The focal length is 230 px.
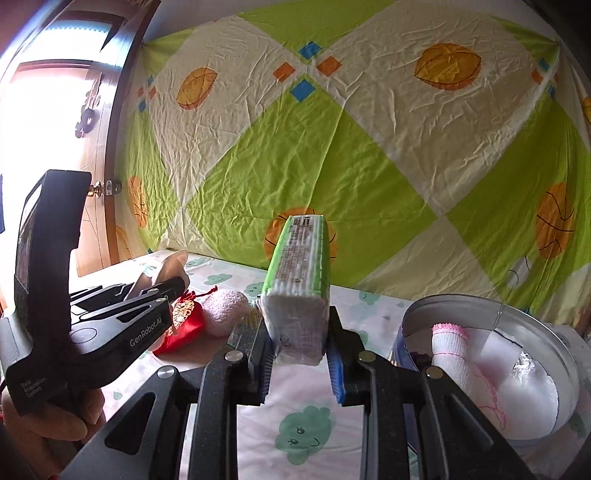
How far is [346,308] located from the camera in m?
0.373

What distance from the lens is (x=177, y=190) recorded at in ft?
1.658

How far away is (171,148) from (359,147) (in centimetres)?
46.5

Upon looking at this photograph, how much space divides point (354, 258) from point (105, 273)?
1.861ft

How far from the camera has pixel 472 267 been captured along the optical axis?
33.6cm

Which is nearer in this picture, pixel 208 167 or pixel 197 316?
pixel 197 316

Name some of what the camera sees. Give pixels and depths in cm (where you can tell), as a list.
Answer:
- green tissue pack (299,280): 8.4 cm
- open tin (529,335)

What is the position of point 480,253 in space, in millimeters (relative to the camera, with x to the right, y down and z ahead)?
(342, -1, 324)

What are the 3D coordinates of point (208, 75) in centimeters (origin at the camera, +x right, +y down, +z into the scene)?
(-21.6, -43.3, 39.1)

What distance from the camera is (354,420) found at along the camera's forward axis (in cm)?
16.3

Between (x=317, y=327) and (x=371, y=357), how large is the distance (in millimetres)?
25

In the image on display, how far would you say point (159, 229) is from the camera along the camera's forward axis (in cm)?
57.4

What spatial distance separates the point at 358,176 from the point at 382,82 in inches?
7.22

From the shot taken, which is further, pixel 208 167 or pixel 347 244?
pixel 208 167

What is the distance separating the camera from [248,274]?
0.485 meters

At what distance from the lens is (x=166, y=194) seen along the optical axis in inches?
20.61

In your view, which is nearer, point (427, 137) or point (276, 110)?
point (427, 137)

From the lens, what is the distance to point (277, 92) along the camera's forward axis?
354mm
